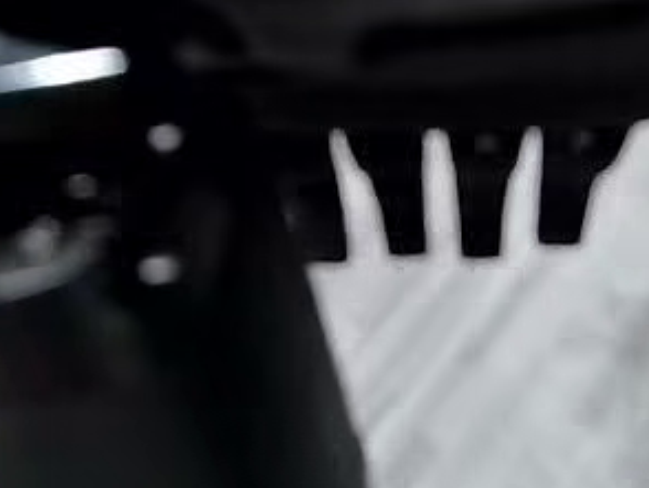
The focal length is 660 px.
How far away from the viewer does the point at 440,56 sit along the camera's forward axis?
60mm

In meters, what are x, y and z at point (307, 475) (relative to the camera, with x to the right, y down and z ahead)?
(-0.002, 0.026, 0.077)

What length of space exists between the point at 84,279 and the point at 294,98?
0.03 meters

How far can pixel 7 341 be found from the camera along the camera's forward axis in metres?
0.06

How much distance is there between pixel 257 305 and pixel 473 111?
30 millimetres

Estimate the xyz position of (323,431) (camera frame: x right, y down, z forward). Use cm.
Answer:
(0.0, 2.2, 7.9)

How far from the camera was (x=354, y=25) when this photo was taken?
0.187ft

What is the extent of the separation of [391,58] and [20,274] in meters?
0.04

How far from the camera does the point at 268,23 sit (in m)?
0.06

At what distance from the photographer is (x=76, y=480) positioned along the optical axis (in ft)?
0.22

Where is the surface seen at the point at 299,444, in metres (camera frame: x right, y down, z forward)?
(-0.003, 0.022, 0.075)

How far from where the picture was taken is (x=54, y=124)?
0.06 m

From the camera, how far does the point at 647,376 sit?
623 mm

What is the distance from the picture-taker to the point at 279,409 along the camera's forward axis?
0.07m

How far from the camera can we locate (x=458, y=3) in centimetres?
5.4
